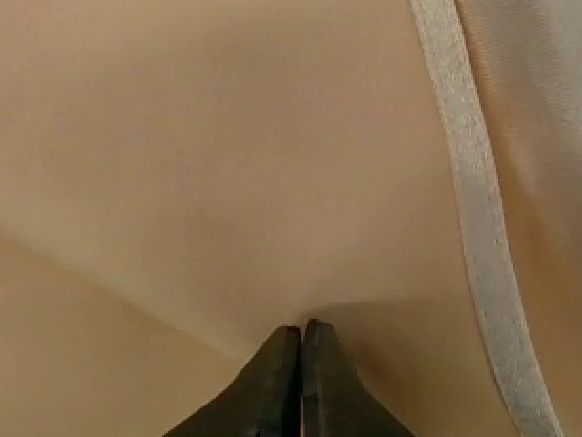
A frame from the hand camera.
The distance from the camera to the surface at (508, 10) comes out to thirteen centimetres.
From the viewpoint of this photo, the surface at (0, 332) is seventeen centimetres away.
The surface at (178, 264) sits fifteen centimetres from the camera.
